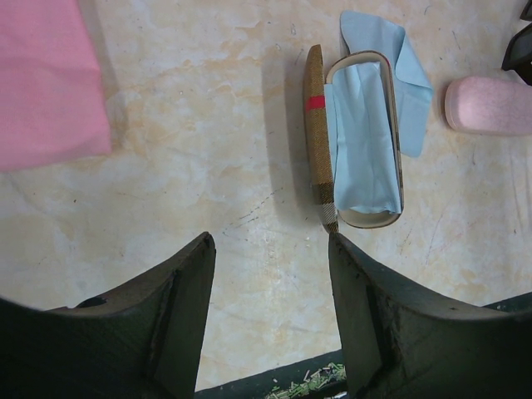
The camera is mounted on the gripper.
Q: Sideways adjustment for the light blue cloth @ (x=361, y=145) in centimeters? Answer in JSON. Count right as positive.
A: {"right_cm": 8.1}
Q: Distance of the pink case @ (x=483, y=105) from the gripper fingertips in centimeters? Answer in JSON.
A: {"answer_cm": 33.7}
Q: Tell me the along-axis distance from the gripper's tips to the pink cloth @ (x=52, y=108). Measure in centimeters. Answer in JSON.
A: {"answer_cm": 9.3}
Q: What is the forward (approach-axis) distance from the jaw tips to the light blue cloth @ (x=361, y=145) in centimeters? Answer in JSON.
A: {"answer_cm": 14.9}
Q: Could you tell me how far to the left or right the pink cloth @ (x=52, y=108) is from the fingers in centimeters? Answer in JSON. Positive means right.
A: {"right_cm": -14.0}
